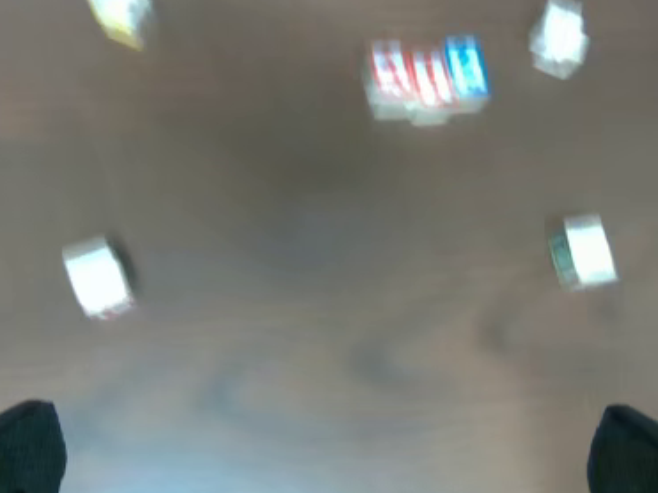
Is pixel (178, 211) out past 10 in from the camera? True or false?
True.
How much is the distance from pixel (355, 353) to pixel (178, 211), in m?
0.165 m.
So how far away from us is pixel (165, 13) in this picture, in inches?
17.9 in.
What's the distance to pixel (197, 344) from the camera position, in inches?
15.8 in.
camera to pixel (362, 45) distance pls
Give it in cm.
47.3 cm.
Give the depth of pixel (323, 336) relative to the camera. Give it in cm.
41.4 cm.
